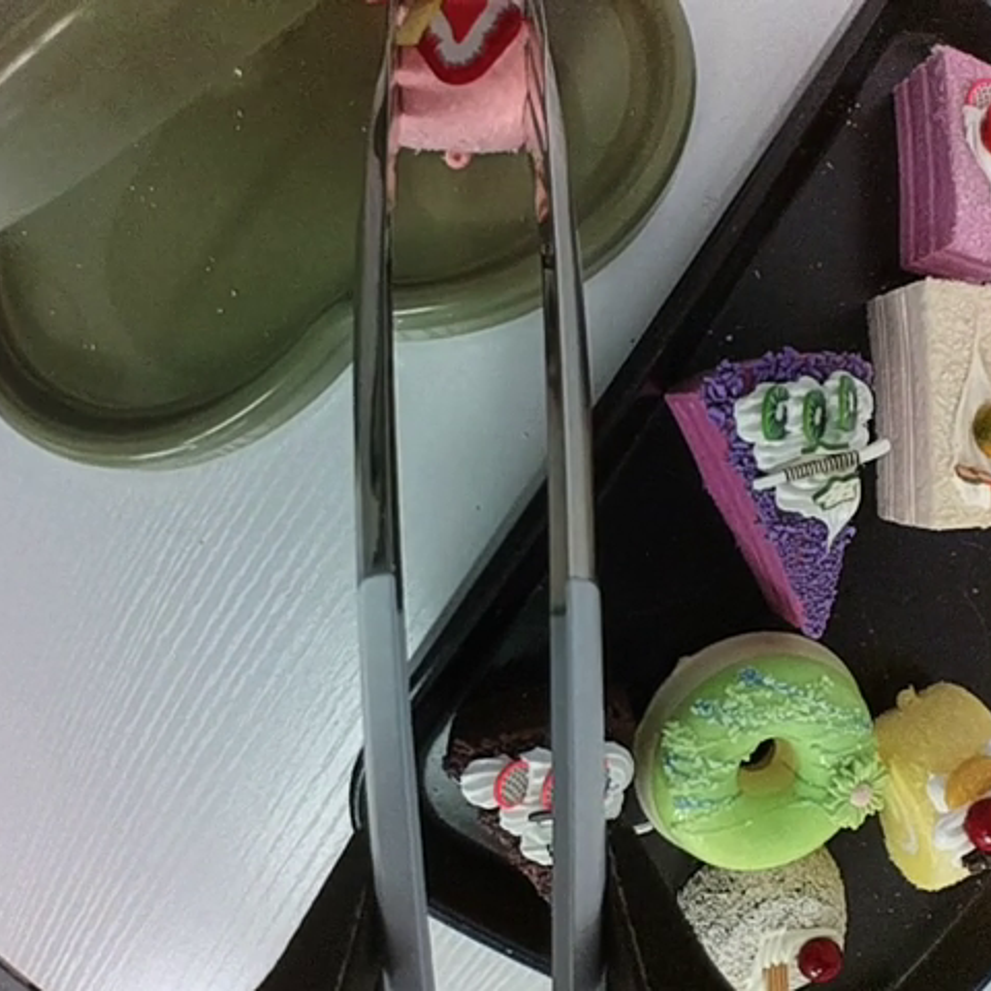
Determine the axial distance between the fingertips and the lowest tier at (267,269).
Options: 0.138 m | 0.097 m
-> 0.138 m
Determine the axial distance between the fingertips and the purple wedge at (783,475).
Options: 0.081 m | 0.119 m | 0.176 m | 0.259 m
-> 0.081 m
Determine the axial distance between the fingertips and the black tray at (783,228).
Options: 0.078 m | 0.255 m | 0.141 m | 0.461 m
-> 0.141 m
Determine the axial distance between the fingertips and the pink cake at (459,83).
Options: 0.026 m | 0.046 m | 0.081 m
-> 0.081 m
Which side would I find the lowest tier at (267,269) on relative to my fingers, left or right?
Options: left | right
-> left
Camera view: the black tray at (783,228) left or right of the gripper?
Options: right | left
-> right
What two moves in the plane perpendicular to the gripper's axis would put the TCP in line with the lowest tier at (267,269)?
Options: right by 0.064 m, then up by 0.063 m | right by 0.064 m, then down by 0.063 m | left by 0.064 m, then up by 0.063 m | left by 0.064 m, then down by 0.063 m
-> left by 0.064 m, then up by 0.063 m
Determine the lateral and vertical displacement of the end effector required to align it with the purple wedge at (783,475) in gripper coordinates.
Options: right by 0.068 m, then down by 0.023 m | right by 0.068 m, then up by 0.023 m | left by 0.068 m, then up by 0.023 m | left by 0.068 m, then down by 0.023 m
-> right by 0.068 m, then up by 0.023 m
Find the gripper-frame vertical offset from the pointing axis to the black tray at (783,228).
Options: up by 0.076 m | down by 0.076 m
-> up by 0.076 m
